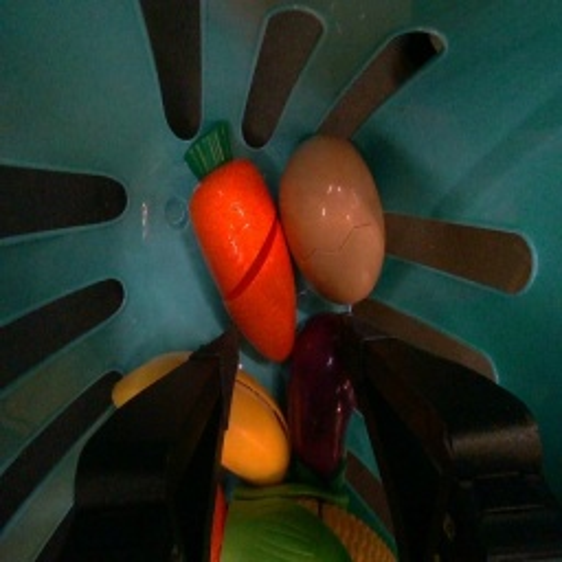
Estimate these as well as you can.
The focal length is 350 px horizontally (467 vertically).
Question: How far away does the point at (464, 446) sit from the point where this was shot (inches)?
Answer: Roughly 2.8 in.

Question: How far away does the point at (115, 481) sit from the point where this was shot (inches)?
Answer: Roughly 2.7 in.

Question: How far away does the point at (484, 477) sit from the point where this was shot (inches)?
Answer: Roughly 2.8 in.

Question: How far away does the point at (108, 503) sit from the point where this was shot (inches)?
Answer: Roughly 2.7 in.

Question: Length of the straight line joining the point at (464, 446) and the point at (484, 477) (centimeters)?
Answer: Estimated: 0.6 cm.

